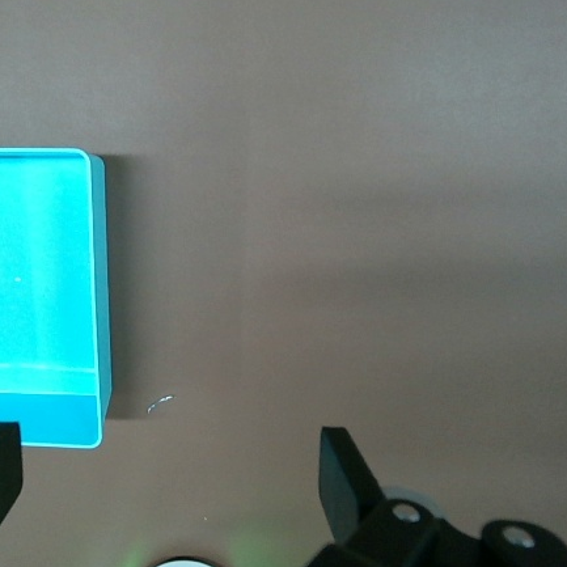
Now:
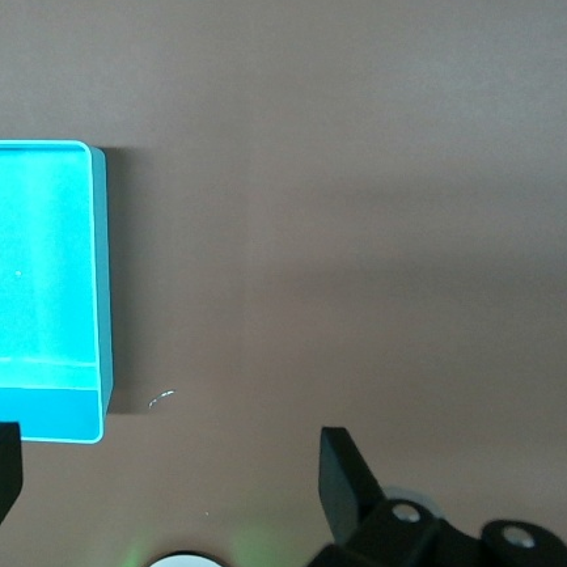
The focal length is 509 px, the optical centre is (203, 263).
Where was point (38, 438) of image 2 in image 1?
[37, 443]
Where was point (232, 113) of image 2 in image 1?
[229, 121]
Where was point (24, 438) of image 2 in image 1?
[23, 440]
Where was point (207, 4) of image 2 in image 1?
[204, 14]
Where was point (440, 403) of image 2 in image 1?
[437, 408]
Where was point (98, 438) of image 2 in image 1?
[97, 442]
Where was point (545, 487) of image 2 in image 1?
[542, 491]
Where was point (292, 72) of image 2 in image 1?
[288, 81]
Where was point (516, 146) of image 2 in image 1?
[509, 152]
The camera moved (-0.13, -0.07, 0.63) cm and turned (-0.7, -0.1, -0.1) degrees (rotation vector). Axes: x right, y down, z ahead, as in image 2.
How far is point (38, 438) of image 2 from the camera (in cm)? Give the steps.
In image 1: (37, 443)
Lens distortion: small
Without the rotation = (37, 443) rotated by (0.7, 0.1, 0.1) degrees = (38, 436)
Disparity in y = 436 - 438 = -2 px, too small to triangulate
Estimated depth: about 55.2 cm
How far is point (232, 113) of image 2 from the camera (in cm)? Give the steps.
In image 1: (229, 121)
Lens distortion: small
Without the rotation = (229, 121) rotated by (0.7, 0.1, 0.1) degrees = (230, 114)
Disparity in x = 230 - 232 = -2 px, too small to triangulate
Estimated depth: about 56.0 cm
